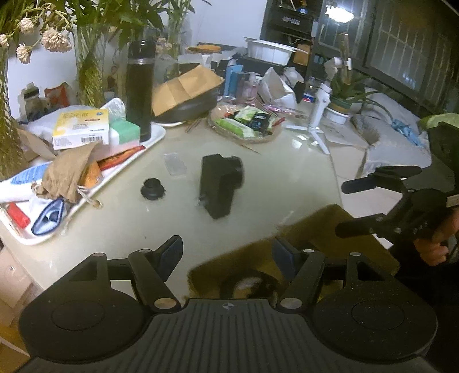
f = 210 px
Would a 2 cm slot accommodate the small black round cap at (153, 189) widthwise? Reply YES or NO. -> NO
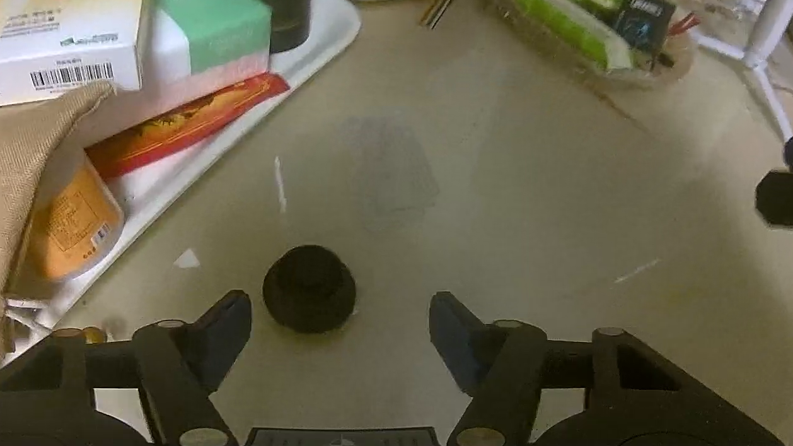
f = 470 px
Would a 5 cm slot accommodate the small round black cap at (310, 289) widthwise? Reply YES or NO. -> YES
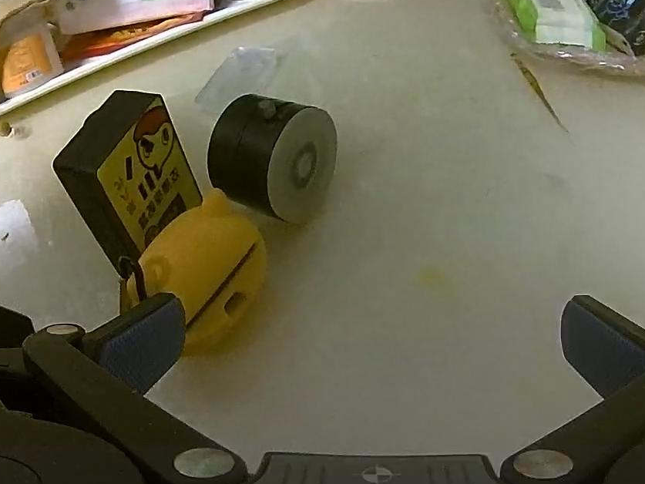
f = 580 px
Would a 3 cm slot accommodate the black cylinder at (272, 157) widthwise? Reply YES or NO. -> NO
